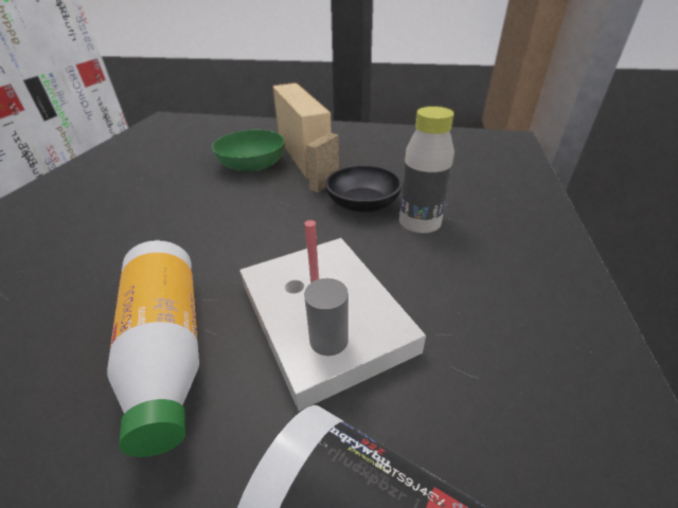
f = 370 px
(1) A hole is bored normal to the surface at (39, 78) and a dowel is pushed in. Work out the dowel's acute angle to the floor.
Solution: 0°
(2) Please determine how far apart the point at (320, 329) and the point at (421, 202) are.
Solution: 0.181 m
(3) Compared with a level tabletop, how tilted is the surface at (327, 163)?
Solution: 90°
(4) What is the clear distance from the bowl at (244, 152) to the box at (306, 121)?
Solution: 0.009 m
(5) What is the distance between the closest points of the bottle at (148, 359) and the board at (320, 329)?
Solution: 0.036 m
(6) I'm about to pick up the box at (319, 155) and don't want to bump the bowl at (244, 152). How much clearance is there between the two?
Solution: 0.061 m
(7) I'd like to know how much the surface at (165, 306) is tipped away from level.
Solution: 30°
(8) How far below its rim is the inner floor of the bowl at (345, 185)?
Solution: 0.021 m
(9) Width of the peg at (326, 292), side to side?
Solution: 0.026 m
